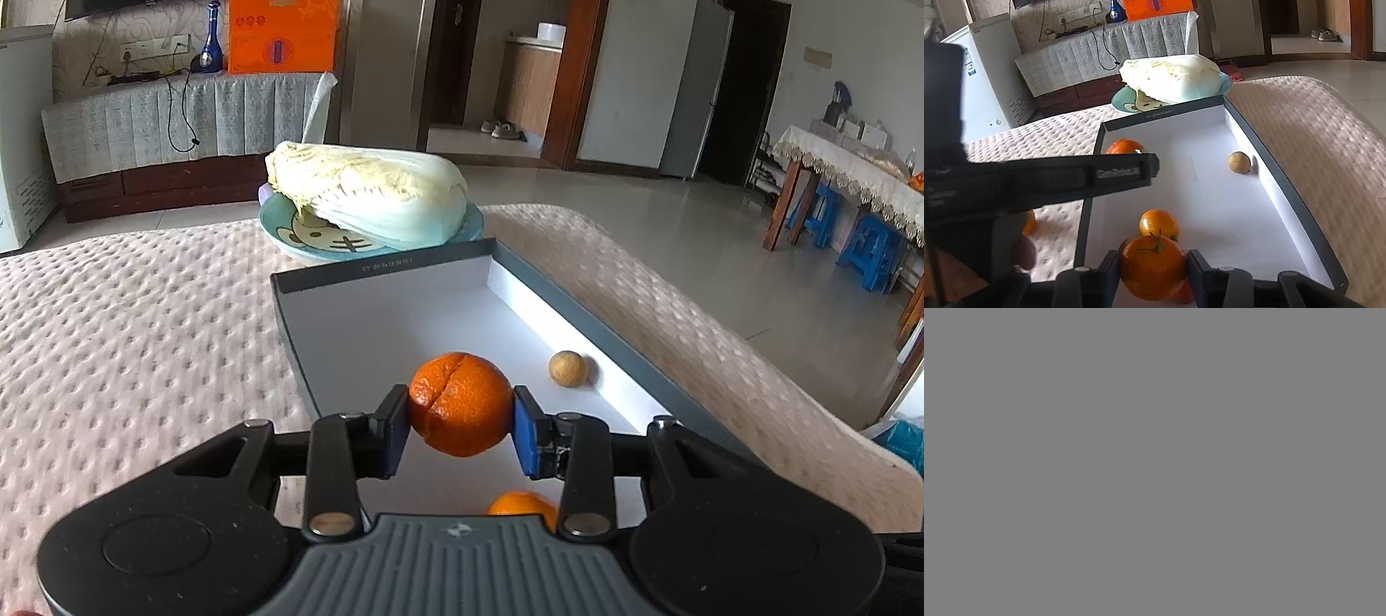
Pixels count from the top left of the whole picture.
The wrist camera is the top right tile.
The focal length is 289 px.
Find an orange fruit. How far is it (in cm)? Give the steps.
Position in the image: (1159, 223)
Edge pixels: (1139, 221), (1178, 228)
Span in the image = √((1178 − 1139)² + (228 − 221)²) = 40 px
Real span ≈ 3.3 cm
Distance from the camera = focal length × real span / span in the image = 289 × 3.3 / 40 = 23.8 cm
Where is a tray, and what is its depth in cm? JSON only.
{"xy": [1262, 198], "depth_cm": 26.5}
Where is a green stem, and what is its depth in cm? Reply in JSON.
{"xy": [1155, 246], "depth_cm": 12.8}
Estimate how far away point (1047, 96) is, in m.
1.893
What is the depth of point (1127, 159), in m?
0.144
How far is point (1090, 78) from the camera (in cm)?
177.7
